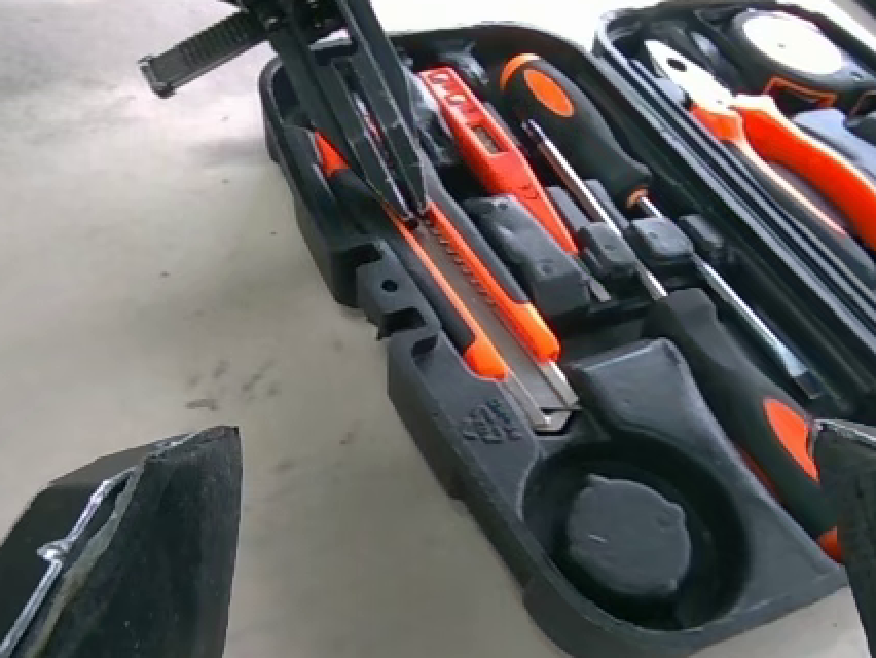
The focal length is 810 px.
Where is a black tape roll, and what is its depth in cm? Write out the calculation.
Location: (617, 533)
Opposite edges: (573, 509), (686, 572)
Apparent size = √((686 - 573)² + (572 - 509)²) = 129 px
Real size ≈ 3.2 cm
Distance from the camera = focal length × real size / apparent size = 810 × 3.2 / 129 = 20.1 cm
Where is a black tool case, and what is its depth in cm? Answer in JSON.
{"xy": [476, 424], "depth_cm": 21.4}
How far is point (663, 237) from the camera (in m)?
0.269
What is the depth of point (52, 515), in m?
0.071
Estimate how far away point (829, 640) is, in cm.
21.2
